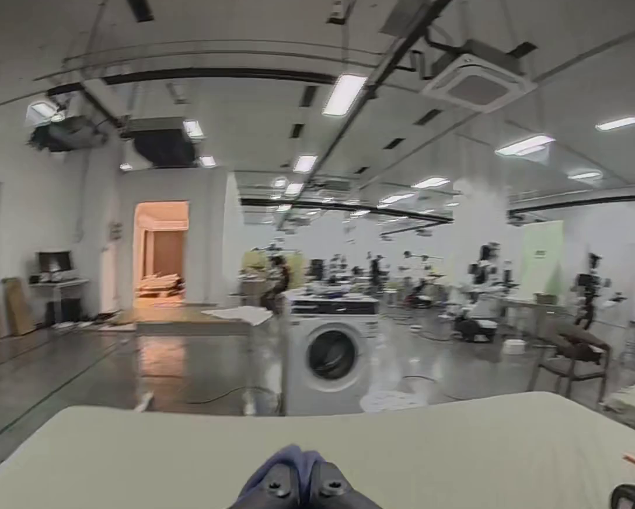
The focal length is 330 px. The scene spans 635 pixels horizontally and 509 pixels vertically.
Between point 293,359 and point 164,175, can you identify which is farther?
point 164,175

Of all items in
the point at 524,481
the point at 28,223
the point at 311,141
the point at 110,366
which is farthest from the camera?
the point at 311,141

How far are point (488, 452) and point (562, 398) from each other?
27.06 inches

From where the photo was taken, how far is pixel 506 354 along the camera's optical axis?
400.4 centimetres

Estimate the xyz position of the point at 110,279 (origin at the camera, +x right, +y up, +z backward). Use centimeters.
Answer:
(-406.8, -32.7, -570.9)

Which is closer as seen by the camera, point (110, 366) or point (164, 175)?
point (110, 366)

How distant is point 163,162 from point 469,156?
6.535 metres

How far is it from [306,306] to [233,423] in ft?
3.912

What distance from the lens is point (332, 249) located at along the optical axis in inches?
323.84

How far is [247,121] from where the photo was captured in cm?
865.6

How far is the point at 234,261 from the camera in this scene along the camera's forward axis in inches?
291.23

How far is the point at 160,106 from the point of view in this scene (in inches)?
290.11

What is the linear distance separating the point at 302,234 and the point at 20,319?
20.517ft

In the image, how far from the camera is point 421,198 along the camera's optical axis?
29.581 ft

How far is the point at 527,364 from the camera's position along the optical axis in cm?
351.9

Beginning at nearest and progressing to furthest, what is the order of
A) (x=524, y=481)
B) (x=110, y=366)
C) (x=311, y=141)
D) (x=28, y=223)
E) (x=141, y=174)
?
1. (x=524, y=481)
2. (x=110, y=366)
3. (x=28, y=223)
4. (x=141, y=174)
5. (x=311, y=141)

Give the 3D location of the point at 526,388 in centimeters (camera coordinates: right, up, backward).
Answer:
(210.6, -121.8, -267.4)

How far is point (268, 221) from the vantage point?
8073mm

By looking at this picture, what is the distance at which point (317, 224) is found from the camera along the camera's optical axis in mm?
8274

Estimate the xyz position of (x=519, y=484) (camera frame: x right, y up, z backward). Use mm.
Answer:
(498, -516, -559)

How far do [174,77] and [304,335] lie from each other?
4041 mm

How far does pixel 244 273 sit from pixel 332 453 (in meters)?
6.982

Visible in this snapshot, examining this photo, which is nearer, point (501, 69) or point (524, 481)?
point (524, 481)
